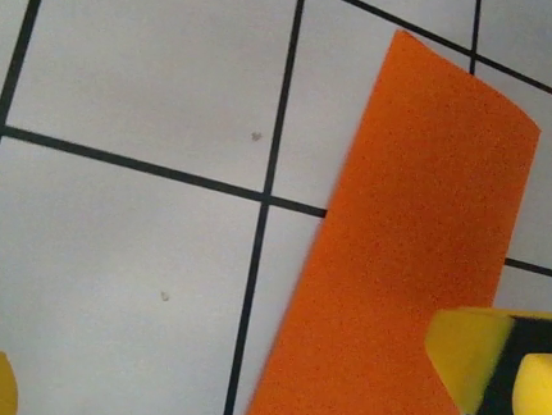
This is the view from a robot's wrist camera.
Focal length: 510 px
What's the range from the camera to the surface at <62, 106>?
Approx. 17.2 cm

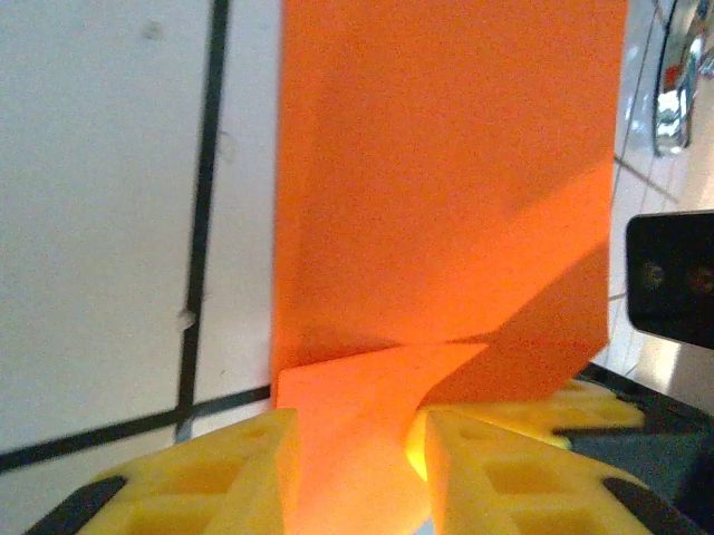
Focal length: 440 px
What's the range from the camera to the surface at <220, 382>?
Approx. 9.8 cm

